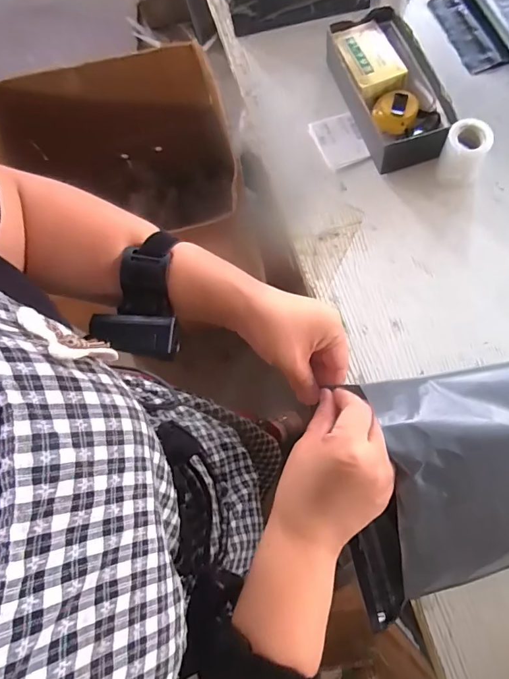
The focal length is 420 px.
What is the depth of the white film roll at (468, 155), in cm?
53.0
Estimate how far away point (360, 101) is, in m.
0.54
